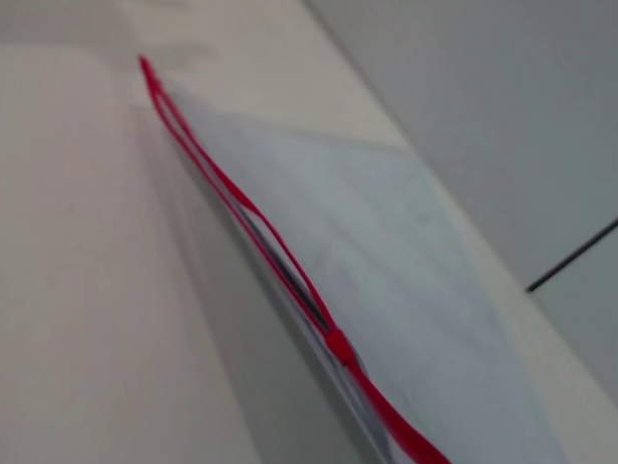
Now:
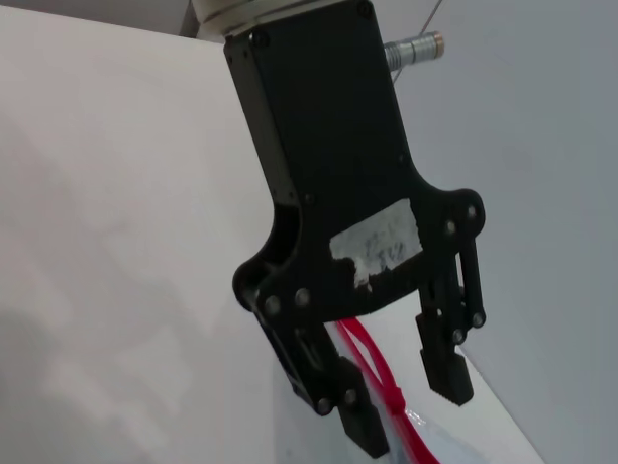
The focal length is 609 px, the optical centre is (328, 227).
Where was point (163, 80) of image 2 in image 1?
out of view
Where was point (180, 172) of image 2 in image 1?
out of view
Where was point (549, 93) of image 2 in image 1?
out of view
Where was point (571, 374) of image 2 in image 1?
[523, 127]
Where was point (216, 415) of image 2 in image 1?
[106, 158]
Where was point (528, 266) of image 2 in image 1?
[480, 7]
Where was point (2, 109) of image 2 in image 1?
out of view
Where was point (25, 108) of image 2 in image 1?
out of view
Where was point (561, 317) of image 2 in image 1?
[516, 63]
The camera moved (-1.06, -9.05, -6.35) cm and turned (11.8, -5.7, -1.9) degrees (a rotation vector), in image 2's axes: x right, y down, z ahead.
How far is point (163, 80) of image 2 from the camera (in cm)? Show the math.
In image 1: out of view, so can't triangulate
Depth: about 64.1 cm
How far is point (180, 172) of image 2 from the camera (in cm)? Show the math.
In image 1: out of view, so can't triangulate
Depth: about 54.4 cm
